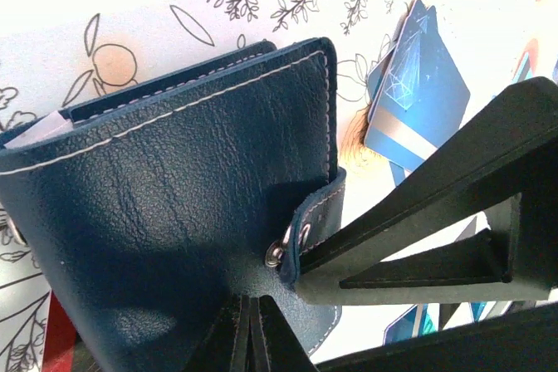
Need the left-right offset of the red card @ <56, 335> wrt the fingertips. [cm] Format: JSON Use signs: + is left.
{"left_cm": 5}
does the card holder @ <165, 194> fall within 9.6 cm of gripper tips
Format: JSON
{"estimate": true}
